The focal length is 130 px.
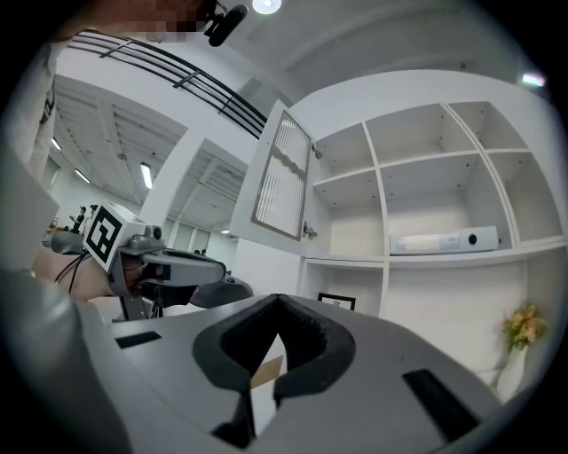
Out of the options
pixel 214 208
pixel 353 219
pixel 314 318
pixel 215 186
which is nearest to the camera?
pixel 314 318

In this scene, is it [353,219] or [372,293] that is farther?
[353,219]

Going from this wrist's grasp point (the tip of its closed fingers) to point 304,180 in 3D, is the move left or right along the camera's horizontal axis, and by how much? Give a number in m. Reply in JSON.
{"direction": "right", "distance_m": 0.098}

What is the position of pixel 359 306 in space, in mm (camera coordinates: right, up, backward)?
(323, -332, -470)

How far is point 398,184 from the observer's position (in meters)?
0.426

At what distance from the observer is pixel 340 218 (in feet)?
2.222

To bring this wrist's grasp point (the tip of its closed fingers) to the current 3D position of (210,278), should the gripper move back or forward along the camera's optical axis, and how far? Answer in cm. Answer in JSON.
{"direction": "forward", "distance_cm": 4.1}

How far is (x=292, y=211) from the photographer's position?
1.501ft

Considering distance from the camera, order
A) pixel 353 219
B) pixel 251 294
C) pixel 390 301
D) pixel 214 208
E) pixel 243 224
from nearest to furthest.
pixel 243 224, pixel 390 301, pixel 353 219, pixel 251 294, pixel 214 208

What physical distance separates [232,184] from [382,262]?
264.1 cm

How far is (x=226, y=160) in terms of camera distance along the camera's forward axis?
1534mm

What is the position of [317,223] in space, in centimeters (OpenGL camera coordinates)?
(15.1, 1.6, -57.7)

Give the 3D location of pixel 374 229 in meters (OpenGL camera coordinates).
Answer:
(0.420, -0.008, -0.542)

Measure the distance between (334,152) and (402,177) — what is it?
1.392 ft

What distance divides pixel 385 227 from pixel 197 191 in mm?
3315

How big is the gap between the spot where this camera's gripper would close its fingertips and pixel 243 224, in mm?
243

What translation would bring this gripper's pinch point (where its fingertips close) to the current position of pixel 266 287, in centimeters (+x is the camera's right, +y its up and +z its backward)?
(-10.7, -37.1, -78.5)

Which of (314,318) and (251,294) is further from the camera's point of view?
(251,294)

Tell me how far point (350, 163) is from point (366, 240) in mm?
488

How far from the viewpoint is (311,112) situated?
1.294 metres

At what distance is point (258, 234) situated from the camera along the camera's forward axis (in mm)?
353

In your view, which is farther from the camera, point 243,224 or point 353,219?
point 353,219

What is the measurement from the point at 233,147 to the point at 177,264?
68.35 inches

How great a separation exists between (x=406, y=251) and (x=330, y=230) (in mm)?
414

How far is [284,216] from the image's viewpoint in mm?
428

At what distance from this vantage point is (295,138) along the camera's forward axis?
0.527m

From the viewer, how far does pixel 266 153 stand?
1.314 ft
